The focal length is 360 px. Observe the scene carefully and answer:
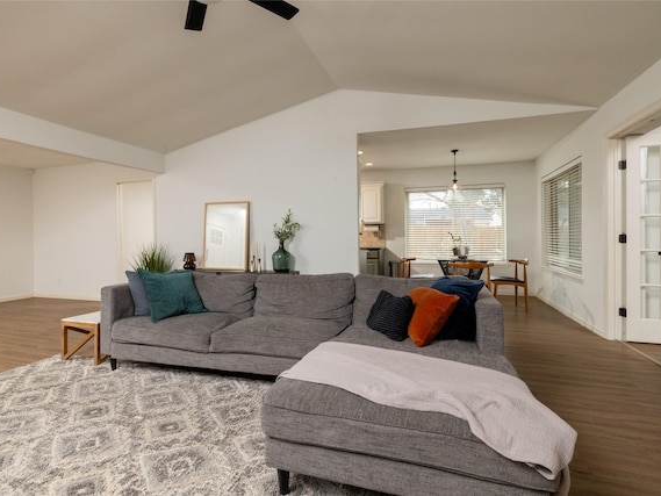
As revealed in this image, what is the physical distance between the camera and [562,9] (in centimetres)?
240

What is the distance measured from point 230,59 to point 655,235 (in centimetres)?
450

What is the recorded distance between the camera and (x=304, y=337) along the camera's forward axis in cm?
260

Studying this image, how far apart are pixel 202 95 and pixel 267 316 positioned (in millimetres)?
2582

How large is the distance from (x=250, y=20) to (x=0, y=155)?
5450mm

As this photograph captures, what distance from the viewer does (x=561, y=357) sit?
336 cm

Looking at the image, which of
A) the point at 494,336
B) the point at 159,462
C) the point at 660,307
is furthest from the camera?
the point at 660,307

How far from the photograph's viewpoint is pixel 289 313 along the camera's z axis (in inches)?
123

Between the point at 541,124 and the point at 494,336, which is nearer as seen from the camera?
the point at 494,336

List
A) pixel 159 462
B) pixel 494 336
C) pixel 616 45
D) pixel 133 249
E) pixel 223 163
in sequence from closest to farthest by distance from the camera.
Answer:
pixel 159 462 < pixel 494 336 < pixel 616 45 < pixel 223 163 < pixel 133 249

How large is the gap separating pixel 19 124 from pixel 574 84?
5.37 meters

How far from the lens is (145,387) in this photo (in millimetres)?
2659

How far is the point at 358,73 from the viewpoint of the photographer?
3824 millimetres

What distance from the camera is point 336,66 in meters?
3.71

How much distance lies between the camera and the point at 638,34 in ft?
8.59

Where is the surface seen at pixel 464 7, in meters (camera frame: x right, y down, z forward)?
(0.90, -1.63, 2.46)

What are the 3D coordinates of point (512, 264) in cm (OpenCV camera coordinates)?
(328, 29, 657)

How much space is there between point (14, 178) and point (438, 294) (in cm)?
799

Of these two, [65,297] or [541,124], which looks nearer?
[541,124]

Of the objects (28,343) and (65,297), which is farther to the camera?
(65,297)

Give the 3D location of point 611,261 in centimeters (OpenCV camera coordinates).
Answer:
(289, 14, 379)

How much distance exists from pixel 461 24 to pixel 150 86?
291cm

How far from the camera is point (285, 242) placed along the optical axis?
15.3 feet
